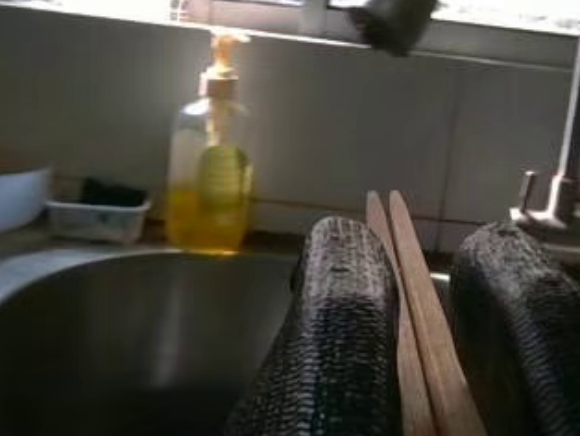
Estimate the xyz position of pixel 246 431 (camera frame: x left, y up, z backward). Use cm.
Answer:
(0.4, -1.8, -6.4)

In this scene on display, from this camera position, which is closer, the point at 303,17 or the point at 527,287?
the point at 527,287

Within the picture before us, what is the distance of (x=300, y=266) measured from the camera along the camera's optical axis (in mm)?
91

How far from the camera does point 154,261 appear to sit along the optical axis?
0.624 meters

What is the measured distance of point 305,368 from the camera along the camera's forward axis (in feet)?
0.221

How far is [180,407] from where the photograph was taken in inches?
25.09

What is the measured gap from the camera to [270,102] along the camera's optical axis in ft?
2.224

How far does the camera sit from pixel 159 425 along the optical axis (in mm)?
629

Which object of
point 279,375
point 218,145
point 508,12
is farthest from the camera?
point 508,12

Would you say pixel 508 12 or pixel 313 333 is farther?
pixel 508 12

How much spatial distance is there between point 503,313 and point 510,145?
2.059 ft

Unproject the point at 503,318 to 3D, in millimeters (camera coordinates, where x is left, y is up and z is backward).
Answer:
(-22, -11, -78)

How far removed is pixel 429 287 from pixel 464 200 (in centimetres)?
58.6

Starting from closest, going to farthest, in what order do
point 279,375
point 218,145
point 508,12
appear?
point 279,375
point 218,145
point 508,12

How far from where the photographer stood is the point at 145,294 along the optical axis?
0.619m

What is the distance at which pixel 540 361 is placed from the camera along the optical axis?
0.226 feet

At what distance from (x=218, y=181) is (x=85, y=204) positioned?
4.99 inches

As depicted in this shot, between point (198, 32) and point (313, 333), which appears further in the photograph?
point (198, 32)

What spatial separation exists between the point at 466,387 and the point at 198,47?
61.3 cm

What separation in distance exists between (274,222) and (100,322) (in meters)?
0.185

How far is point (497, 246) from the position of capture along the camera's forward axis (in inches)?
3.64

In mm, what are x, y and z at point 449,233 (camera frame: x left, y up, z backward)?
(-150, -15, -694)
